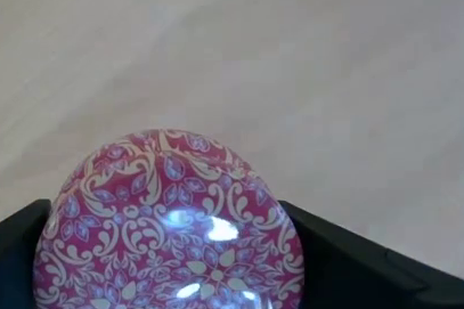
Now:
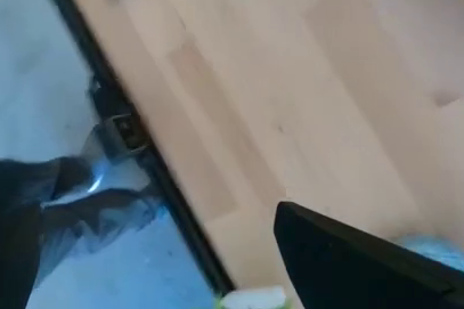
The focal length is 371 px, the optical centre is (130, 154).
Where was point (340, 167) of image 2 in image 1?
out of view
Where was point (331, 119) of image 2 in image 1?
out of view
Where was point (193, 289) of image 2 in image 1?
out of view
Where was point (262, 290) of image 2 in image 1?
out of view
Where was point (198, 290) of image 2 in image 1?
out of view
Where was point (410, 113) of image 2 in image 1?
out of view
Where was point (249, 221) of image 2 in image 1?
out of view
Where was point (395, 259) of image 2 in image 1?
on the gripper
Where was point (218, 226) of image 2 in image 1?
out of view
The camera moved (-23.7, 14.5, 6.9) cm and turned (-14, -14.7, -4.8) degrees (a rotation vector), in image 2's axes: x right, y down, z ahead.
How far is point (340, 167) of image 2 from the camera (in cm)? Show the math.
Match in image 1: out of view, so can't triangulate
Estimated depth ≈ 33.8 cm
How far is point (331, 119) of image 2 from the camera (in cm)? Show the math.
Match in image 1: out of view, so can't triangulate
Estimated depth ≈ 33.5 cm
